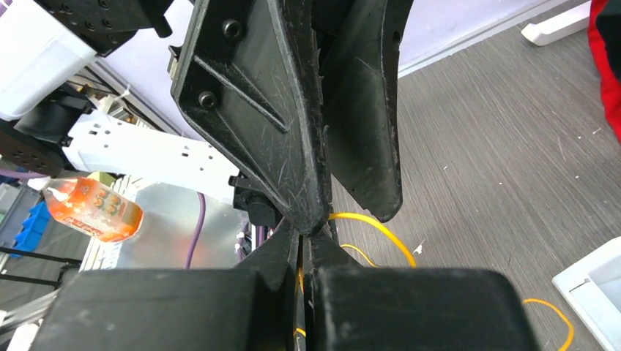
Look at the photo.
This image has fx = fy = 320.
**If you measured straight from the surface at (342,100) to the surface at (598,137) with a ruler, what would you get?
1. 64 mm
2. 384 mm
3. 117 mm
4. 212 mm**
2

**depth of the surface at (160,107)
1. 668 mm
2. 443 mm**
1

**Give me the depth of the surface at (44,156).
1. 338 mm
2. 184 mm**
1

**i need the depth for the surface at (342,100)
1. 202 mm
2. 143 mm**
2

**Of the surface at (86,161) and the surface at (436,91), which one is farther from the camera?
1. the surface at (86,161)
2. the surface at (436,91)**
2

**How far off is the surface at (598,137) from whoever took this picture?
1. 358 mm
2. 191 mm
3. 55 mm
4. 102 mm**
1

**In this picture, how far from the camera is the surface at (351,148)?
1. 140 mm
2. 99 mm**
1

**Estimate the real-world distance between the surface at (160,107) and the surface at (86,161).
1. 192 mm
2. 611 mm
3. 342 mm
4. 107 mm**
3

